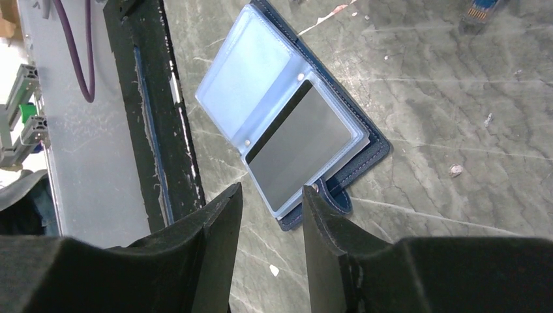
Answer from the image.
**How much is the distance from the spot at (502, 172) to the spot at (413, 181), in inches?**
roughly 1.7 in

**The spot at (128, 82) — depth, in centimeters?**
roughly 36.2 cm

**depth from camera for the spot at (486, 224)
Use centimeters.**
roughly 14.5 cm

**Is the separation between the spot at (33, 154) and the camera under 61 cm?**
no

